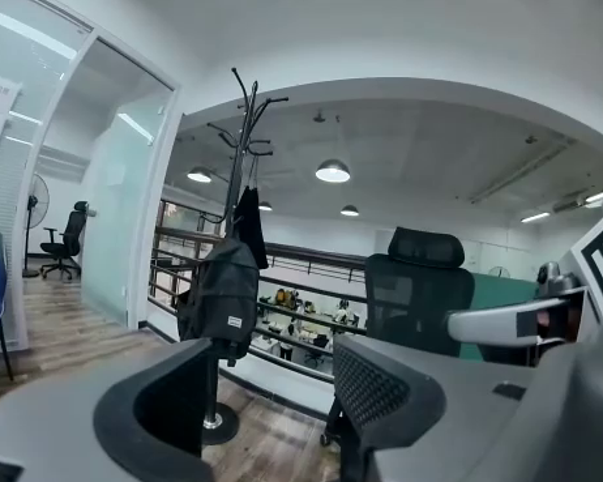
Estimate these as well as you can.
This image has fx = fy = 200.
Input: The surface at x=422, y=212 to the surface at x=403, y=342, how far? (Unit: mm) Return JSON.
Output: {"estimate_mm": 5342}
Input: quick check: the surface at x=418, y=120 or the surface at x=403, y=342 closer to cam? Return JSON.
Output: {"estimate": "surface at x=403, y=342"}
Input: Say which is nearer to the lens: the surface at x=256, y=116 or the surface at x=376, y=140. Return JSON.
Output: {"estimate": "surface at x=256, y=116"}
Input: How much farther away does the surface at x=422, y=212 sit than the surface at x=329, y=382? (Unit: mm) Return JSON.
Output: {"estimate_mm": 4008}
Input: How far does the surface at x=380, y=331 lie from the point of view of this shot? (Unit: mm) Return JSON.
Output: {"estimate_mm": 753}
